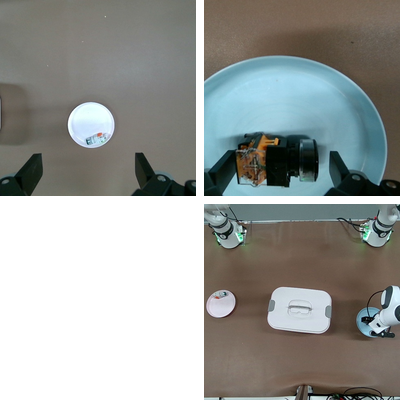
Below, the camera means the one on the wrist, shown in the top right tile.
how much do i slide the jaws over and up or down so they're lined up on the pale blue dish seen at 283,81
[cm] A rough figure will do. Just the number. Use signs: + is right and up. [0, 8]
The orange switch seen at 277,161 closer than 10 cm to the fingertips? Yes
